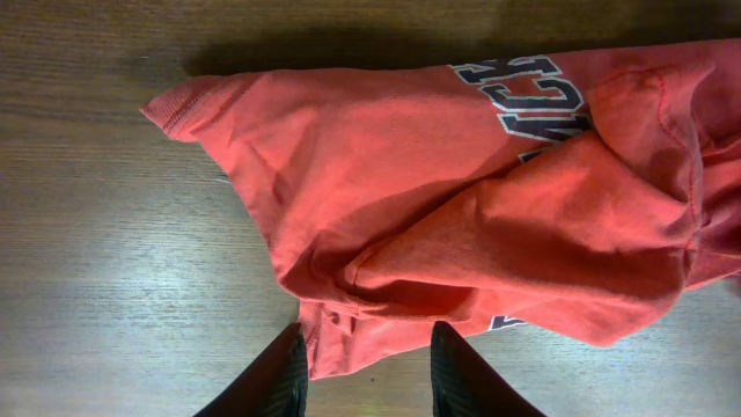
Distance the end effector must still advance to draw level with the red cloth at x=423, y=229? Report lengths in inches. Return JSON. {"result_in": 3.4}
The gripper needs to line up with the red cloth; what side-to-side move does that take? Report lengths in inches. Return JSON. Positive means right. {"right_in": 1.0}
